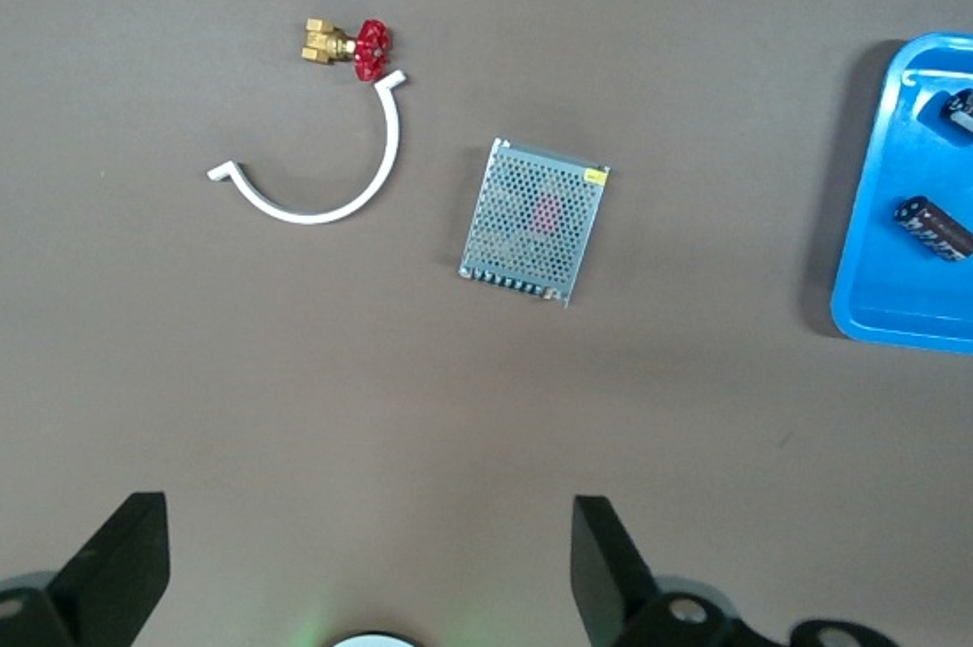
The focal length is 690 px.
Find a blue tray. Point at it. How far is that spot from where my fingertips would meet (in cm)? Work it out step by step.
Where the fingertips would meet: at (369, 533), depth ≈ 16.4 cm
Blue tray: at (904, 297), depth ≈ 62.3 cm
Forward = object depth − fingertip depth = 62.3 − 16.4 = 45.9 cm
Right of the fingertips ≈ 46.2 cm
Down from the fingertips ≈ -4.1 cm
Distance = √(forward² + right² + down²) = √(45.9² + 46.2² + (-4.1)²) = 65.3 cm
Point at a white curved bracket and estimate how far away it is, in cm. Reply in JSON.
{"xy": [227, 170], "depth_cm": 62.0}
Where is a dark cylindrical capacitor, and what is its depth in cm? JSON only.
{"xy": [940, 232], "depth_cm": 58.4}
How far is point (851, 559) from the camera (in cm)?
67.7
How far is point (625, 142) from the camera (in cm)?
61.4
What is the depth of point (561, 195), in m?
0.591
